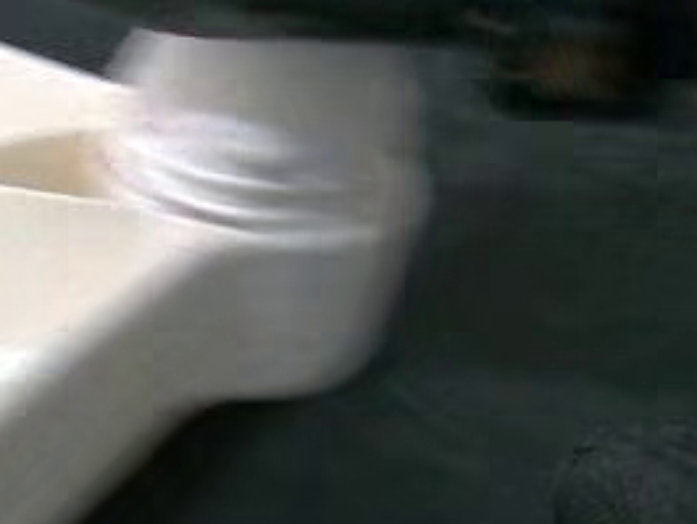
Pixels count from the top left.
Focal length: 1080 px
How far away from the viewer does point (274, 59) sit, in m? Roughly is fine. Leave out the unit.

0.16

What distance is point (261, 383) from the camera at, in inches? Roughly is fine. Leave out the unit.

8

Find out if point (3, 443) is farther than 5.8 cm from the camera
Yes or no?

yes

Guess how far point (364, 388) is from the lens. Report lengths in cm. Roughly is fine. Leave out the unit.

21

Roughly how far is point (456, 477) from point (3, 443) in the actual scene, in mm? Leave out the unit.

88

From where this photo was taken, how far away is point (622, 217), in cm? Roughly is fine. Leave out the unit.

28

